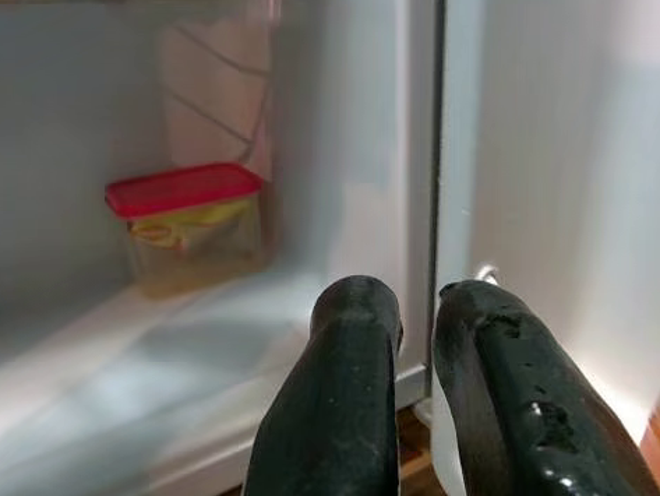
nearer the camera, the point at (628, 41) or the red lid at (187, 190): The point at (628, 41).
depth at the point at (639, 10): 162mm.
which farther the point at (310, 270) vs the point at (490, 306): The point at (310, 270).
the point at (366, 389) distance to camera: 66mm.
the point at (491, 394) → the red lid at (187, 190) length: 354mm.
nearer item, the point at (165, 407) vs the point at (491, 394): The point at (491, 394).
